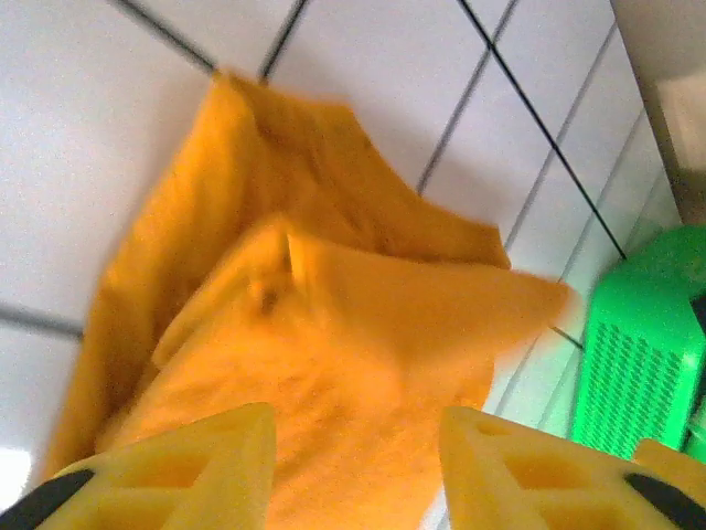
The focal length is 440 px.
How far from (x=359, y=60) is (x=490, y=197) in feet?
0.412

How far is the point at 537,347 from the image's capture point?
369 millimetres

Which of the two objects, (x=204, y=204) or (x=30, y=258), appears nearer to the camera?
(x=30, y=258)

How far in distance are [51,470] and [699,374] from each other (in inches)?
15.68

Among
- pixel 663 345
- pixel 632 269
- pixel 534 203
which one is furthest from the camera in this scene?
pixel 632 269

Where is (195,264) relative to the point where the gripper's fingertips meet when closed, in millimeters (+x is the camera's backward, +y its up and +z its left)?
(-68, 35, 59)

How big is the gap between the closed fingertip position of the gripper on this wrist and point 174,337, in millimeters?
91

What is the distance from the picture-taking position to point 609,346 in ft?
1.279

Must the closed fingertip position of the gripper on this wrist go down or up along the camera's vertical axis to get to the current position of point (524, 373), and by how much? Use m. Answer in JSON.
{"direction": "down", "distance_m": 0.056}

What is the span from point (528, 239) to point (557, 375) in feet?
0.583

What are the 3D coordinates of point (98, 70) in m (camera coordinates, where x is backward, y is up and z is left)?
(-0.129, 0.059, 0.075)

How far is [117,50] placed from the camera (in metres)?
0.131

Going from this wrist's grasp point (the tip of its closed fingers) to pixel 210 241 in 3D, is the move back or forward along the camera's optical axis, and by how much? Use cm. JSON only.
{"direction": "forward", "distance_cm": 6.8}

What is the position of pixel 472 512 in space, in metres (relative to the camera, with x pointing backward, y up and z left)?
(-0.072, -0.041, -0.020)

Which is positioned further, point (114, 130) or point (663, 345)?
point (663, 345)

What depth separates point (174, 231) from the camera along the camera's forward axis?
15.2 cm

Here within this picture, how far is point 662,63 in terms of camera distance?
0.331 m

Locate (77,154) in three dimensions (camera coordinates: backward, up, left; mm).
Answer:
(-132, 35, 83)

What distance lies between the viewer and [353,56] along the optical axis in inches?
7.14

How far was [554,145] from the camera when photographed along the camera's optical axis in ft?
0.967

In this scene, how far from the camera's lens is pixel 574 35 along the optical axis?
27.4cm

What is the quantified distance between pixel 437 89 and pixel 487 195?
7.8 centimetres

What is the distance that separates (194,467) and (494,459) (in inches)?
1.92

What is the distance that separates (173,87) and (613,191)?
0.369 meters

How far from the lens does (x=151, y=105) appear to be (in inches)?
5.54

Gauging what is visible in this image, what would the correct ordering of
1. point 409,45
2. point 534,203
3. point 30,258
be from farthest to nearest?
point 534,203 > point 409,45 > point 30,258
